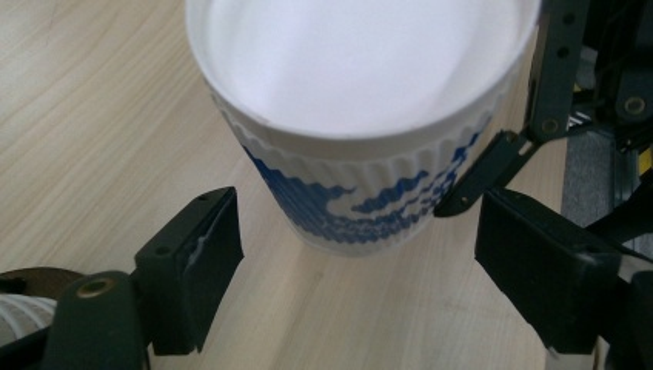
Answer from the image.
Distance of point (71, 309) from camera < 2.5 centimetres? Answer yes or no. No
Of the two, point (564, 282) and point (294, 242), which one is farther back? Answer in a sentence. The farther one is point (294, 242).
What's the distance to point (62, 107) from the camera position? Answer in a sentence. That's 22.0 centimetres.
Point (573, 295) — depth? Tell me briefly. Around 6.1 centimetres.
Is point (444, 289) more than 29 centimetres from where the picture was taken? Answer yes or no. No
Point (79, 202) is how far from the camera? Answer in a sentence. Its depth is about 19.7 centimetres.
